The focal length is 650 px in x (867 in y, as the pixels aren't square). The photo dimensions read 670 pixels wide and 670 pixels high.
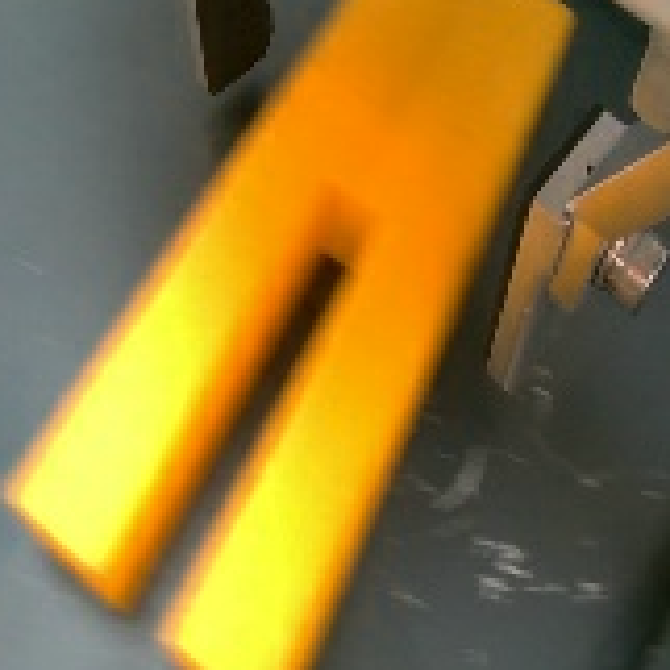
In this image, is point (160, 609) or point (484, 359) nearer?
point (160, 609)

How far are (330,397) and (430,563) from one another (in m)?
0.03

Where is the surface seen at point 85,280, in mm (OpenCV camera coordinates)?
(-57, -9, 148)

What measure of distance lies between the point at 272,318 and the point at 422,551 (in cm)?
4.7

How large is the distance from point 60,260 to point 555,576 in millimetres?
120

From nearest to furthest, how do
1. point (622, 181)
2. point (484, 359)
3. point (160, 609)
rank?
point (622, 181) < point (160, 609) < point (484, 359)

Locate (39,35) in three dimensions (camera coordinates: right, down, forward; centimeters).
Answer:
(-8.1, -6.2, 17.5)

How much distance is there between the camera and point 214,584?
106mm

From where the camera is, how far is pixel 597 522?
138 mm

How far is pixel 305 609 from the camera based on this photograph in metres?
0.11

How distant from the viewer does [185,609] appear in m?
0.10

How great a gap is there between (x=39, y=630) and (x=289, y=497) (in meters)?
0.05

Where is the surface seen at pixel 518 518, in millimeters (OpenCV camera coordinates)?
(38, 29, 137)

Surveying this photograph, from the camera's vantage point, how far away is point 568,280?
119 mm

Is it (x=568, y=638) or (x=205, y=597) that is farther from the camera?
(x=568, y=638)

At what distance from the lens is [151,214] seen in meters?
0.16

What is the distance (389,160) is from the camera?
5.66 inches

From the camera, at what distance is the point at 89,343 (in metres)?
0.14

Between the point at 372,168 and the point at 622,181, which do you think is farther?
the point at 372,168

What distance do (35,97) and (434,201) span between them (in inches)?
4.18

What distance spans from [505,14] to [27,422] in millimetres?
136

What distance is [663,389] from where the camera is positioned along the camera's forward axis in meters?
0.15

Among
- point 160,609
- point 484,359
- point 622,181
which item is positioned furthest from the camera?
point 484,359
